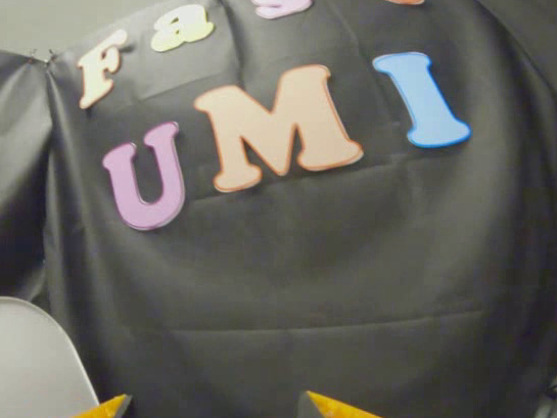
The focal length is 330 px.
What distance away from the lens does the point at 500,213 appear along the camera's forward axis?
59.9 centimetres

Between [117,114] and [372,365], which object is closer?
[372,365]

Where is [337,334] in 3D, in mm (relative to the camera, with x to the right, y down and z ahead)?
(132, 292, 632)

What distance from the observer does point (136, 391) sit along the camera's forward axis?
0.698m

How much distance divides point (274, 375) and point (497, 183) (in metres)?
0.699

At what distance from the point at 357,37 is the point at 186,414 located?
3.920 ft

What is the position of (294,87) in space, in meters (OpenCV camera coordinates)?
(0.049, -0.330, 0.730)

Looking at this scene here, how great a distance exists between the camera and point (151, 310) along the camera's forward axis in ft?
2.388

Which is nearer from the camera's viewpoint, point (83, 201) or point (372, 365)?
point (372, 365)

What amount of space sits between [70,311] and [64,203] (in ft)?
1.226

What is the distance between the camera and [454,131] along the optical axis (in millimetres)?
646

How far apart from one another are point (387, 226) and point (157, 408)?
30.60 inches

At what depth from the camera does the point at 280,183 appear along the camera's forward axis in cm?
71.3

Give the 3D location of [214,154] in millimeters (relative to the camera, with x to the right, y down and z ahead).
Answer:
(-146, -148, 756)

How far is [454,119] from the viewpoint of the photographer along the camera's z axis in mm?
648

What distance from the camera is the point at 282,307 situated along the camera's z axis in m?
0.667

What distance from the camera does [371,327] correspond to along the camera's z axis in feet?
2.038

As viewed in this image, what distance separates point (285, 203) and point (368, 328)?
0.347 metres

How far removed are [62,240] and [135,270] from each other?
0.283 meters

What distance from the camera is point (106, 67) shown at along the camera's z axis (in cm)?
88.3
